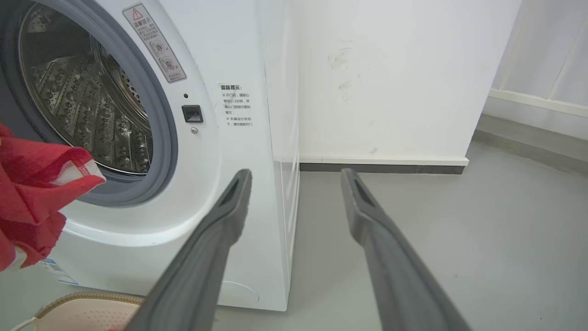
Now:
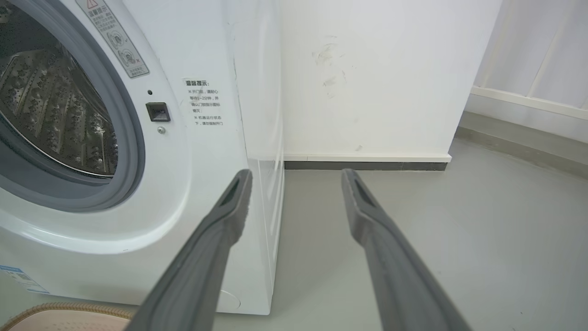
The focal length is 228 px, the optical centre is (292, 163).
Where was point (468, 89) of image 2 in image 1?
[486, 92]
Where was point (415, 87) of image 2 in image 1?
[431, 90]
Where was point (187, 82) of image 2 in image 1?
[222, 87]
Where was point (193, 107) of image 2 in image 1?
[226, 109]
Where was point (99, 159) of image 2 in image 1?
[126, 158]
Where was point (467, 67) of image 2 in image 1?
[485, 70]
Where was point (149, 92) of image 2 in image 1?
[185, 95]
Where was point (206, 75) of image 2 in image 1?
[239, 80]
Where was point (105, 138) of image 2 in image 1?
[132, 138]
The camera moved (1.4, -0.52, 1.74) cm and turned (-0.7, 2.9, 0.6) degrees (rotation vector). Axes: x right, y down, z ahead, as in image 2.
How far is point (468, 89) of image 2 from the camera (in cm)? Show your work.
Same point in image 1: (486, 92)
Lens distortion: too large to triangulate
Depth ≈ 78.8 cm
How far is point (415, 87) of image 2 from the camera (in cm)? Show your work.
Same point in image 1: (431, 90)
Lens distortion: small
Corrected for the turn = (431, 90) rotated by (0.7, -2.9, -0.6) degrees = (415, 88)
Disparity in y = 88 - 87 = 1 px, too small to triangulate
Depth ≈ 79.9 cm
